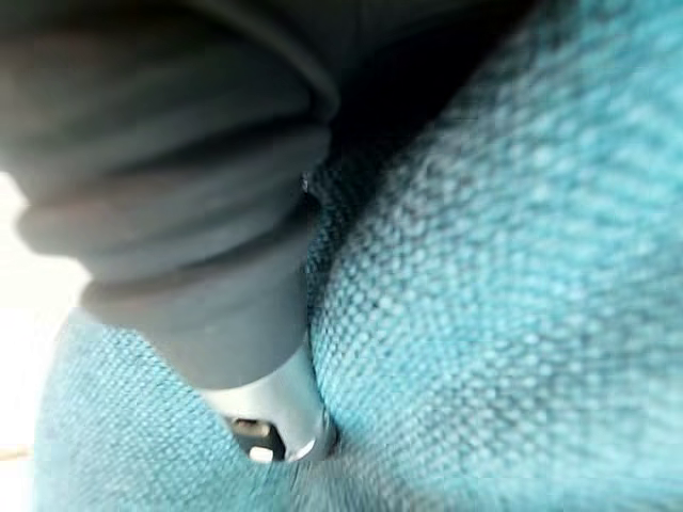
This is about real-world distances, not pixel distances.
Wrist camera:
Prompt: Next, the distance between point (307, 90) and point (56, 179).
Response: ~4.0 cm

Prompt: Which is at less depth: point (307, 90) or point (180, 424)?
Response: Point (307, 90)

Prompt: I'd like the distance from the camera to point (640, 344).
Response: ~4.3 cm

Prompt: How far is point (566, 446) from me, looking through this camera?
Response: ~4.8 cm

